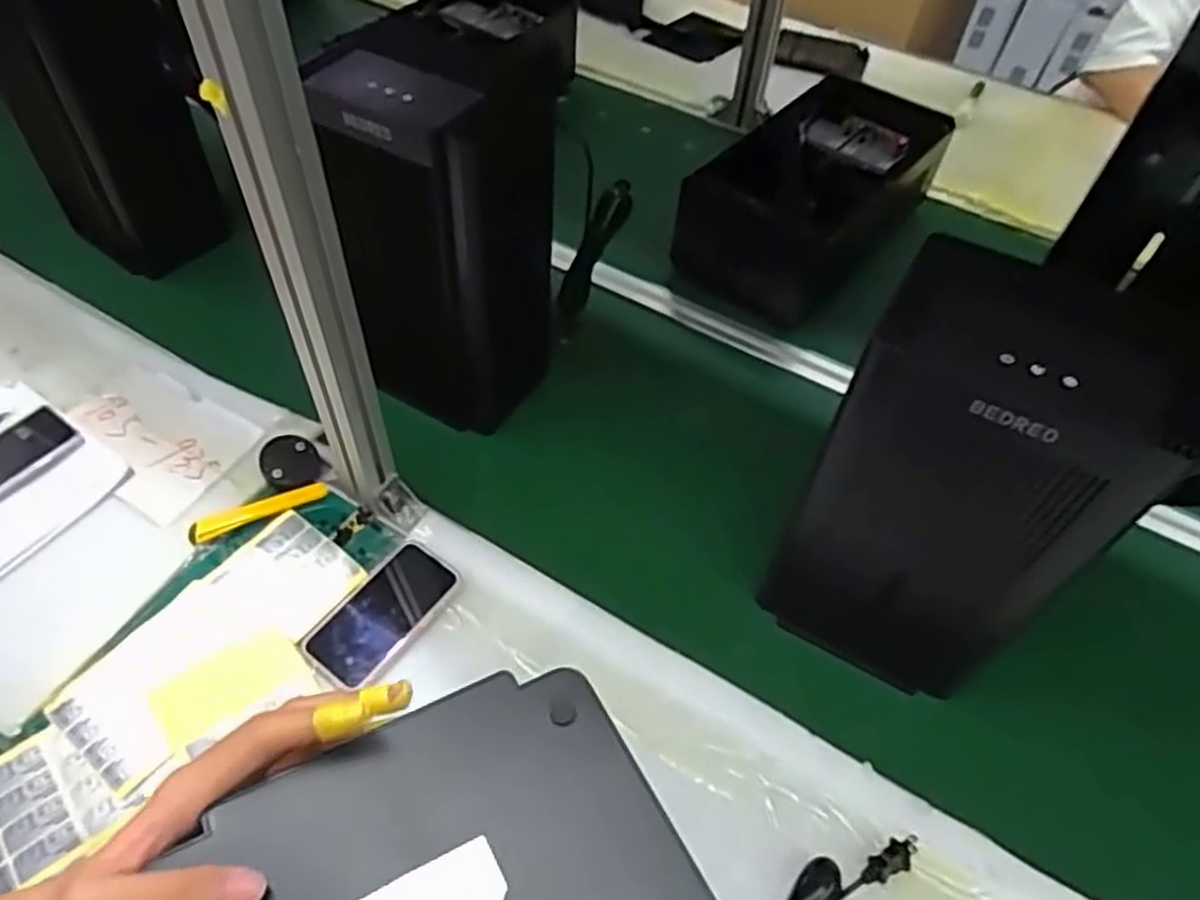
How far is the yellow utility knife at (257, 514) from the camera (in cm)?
80.4
